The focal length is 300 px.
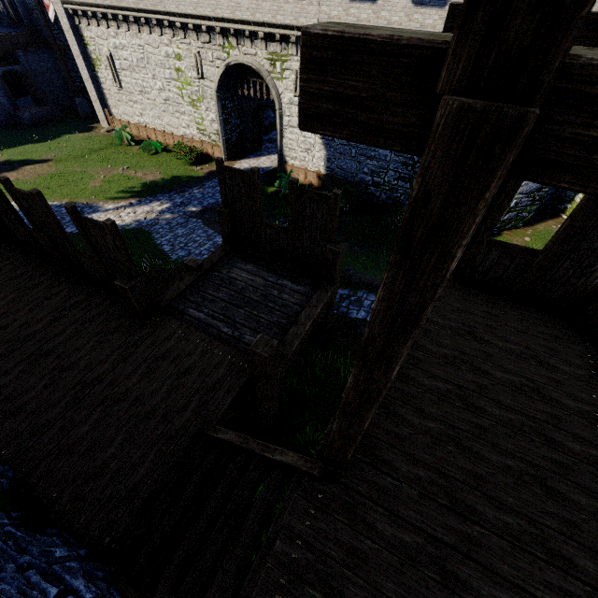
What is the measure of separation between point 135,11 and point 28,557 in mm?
27480

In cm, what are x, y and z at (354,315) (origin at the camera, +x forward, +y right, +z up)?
(1012, 188, -55)

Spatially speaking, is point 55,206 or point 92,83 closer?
point 55,206

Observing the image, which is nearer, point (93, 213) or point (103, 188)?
point (93, 213)

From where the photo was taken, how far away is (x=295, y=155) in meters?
20.7

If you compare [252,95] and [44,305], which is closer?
[44,305]

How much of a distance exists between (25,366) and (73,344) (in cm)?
78

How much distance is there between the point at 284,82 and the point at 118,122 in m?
17.5

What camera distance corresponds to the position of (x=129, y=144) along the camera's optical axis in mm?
25000

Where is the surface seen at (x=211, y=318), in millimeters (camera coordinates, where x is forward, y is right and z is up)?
(6469, -1890, -414)

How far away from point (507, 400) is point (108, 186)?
24286mm

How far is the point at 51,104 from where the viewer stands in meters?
29.0

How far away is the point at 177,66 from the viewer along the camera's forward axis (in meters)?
20.6

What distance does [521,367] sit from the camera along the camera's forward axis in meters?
4.49

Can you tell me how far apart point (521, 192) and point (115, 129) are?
2965cm

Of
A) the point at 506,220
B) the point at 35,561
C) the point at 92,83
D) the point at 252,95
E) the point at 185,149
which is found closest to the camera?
the point at 35,561

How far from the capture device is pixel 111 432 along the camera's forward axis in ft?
15.5

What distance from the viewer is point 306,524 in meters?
3.10

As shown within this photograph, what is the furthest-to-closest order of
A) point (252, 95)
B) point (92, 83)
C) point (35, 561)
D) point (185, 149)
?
point (92, 83) > point (185, 149) > point (252, 95) > point (35, 561)

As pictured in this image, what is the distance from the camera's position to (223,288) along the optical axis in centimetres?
710

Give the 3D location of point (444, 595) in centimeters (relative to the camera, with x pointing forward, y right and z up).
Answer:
(278, 135, -276)

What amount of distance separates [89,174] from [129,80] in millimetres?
8456

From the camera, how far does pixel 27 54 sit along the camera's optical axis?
26.3 meters
